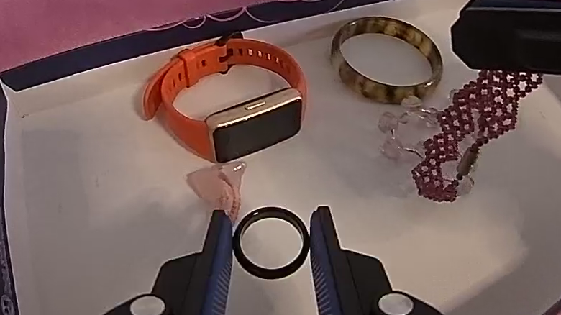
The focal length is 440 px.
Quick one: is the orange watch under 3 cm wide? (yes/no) No.
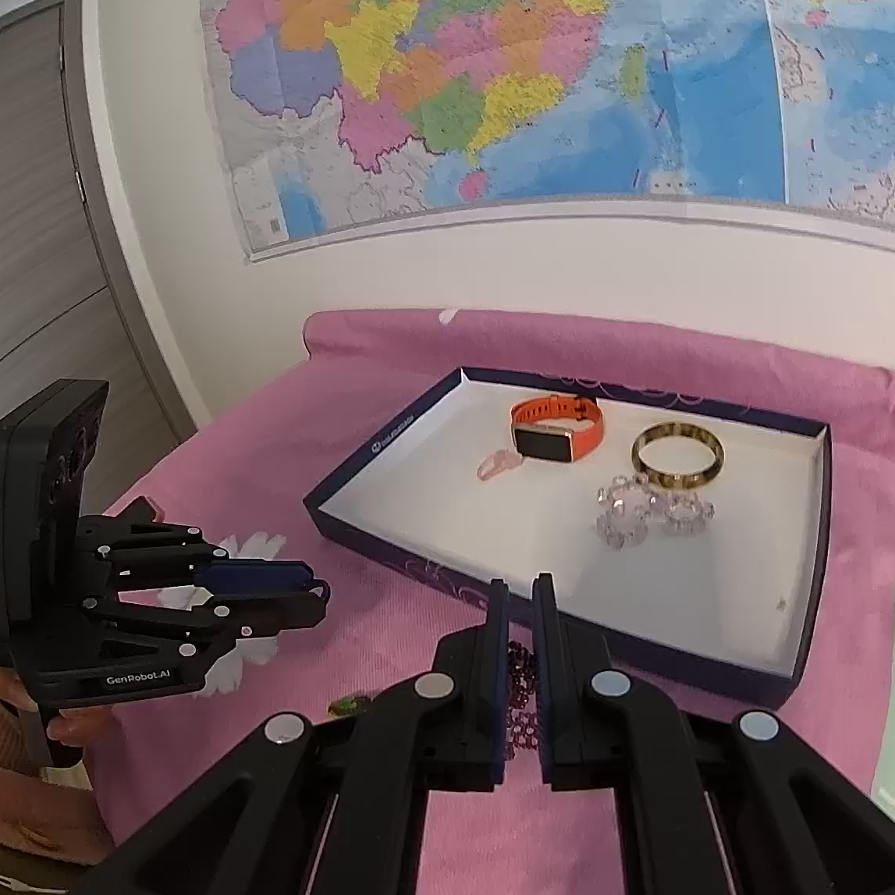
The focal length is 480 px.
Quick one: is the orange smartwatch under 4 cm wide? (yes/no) No.
